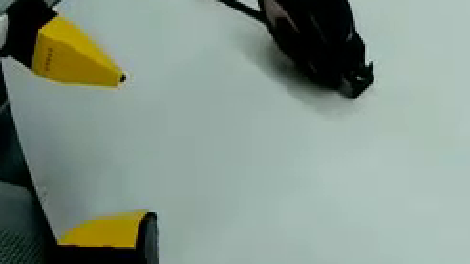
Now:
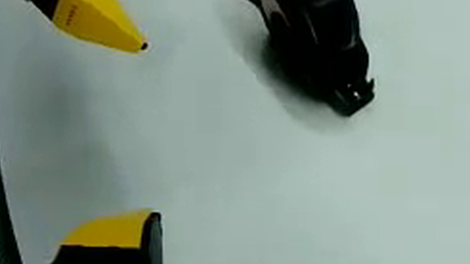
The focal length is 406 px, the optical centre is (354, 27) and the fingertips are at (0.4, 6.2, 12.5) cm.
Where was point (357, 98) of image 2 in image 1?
[360, 82]
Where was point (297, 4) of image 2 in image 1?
[302, 9]
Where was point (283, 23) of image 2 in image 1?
[290, 27]
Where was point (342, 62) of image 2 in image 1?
[344, 52]
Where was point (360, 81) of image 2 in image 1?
[360, 66]
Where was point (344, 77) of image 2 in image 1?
[348, 66]
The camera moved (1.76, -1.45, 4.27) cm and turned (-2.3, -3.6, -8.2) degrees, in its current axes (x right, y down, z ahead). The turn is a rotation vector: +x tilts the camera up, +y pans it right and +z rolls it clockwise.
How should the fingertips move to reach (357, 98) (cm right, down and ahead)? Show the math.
In image 1: (360, 82)
Lens distortion: small
Corrected for the turn = (360, 82) rotated by (2.3, 3.6, 8.2) degrees = (379, 68)
Shift in y = 68 - 98 = -30 px
Pixels from centre = 68 - 27 = 41 px
Depth = (focal length * move down - pixels from centre * move ahead) / shift = (406 * (-1.45) - 41 * 4.27) / (-30) = (-588.7 - 175.07) / (-30) = -763.77 / (-30) = 25.5 cm
Right of the camera = (x - centre x) * depth / focal length = (357 - 354) * 25.5 / 406 = 0.2 cm
Down from the camera = (y - centre y) * depth / focal length = (98 - 27) * 25.5 / 406 = 4.5 cm
Offset = (right, down, depth) - fingertips = (0.2, 4.5, 25.5) - (0.4, 6.2, 12.5) = (-0.2, -1.7, 13.0) cm
Is that point where the fingertips would close? no
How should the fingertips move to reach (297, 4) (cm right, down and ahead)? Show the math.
In image 1: (302, 9)
Lens distortion: small
Corrected for the turn = (302, 9) rotated by (2.3, 3.6, 8.2) degrees = (332, -13)
Shift in x = 332 - 297 = 35 px
Pixels from centre = 332 - 354 = -22 px
Depth = (focal length * move right - pixels from centre * move ahead) / shift = (406 * 1.76 - (-22) * 4.27) / 35 = (714.56 - (-93.94)) / 35 = 808.5 / 35 = 23.1 cm
Right of the camera = (x - centre x) * depth / focal length = (297 - 354) * 23.1 / 406 = -3.2 cm
Down from the camera = (y - centre y) * depth / focal length = (4 - 27) * 23.1 / 406 = -1.3 cm
Offset = (right, down, depth) - fingertips = (-3.2, -1.3, 23.1) - (0.4, 6.2, 12.5) = (-3.6, -7.5, 10.6) cm
Is that point where the fingertips would close? no
